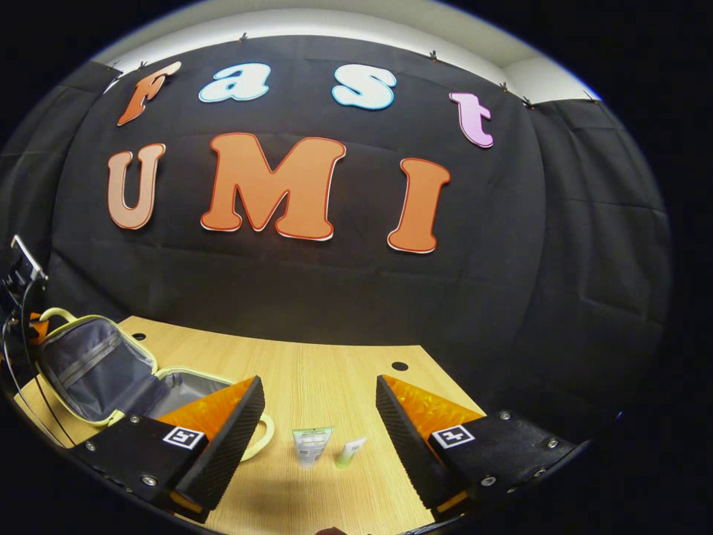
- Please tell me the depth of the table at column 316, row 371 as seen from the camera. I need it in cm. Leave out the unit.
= 57.4
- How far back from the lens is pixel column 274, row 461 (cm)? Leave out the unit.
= 26.1
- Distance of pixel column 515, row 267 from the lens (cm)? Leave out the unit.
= 75.4
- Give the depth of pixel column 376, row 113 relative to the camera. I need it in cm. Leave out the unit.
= 52.0
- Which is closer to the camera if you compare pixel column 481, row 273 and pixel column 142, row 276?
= pixel column 142, row 276
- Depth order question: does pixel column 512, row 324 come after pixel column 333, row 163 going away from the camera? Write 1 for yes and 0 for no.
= 1
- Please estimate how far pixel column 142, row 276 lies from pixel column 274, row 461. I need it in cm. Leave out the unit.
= 65.3
